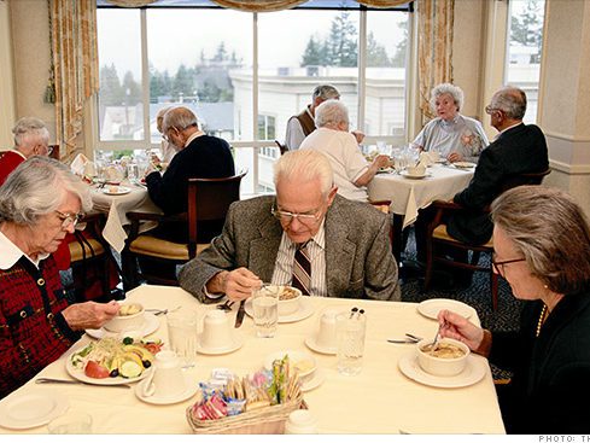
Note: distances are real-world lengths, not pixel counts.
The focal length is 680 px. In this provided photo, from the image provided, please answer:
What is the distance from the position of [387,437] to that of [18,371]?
1.00 metres

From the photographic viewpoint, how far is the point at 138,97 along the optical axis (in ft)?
22.5

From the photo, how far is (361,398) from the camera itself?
1.62 m

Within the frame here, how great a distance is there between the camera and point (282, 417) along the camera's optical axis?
136cm

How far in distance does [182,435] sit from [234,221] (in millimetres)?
1188

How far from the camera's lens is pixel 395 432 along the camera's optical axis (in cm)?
148

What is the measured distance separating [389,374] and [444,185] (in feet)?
10.5

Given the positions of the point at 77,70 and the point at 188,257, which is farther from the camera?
the point at 77,70

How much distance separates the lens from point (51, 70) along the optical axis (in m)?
6.34

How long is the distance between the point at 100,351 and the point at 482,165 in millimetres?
3129

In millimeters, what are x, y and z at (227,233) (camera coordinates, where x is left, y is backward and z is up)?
(248, -2496, -44)

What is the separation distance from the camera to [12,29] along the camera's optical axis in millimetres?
6231

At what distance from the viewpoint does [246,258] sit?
245 cm

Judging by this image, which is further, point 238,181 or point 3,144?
point 3,144

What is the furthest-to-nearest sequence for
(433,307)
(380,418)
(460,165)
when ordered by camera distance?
(460,165) → (433,307) → (380,418)

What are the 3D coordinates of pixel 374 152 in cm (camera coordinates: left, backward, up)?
(-65, -558, 56)

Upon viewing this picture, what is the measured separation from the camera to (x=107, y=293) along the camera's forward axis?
4.41 meters

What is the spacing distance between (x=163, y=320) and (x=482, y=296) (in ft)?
10.5

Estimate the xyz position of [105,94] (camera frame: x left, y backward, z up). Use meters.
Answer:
(1.89, -6.78, 1.27)

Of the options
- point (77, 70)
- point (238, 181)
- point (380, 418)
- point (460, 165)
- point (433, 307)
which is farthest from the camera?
point (77, 70)

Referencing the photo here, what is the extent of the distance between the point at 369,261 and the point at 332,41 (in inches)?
200

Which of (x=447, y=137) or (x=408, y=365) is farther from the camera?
(x=447, y=137)

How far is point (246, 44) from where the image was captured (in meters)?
6.99
